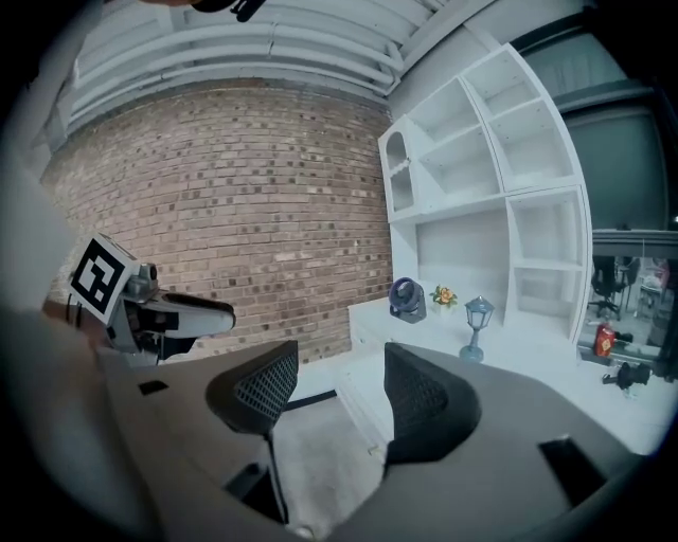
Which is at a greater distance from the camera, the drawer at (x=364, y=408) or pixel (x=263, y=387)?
drawer at (x=364, y=408)
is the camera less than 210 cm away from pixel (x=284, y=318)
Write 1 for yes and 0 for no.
1
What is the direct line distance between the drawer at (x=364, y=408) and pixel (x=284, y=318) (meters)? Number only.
0.708
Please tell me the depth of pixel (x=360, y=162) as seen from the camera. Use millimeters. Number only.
1085
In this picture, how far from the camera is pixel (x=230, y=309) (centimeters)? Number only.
16.3
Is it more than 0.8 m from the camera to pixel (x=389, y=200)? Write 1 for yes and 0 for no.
1
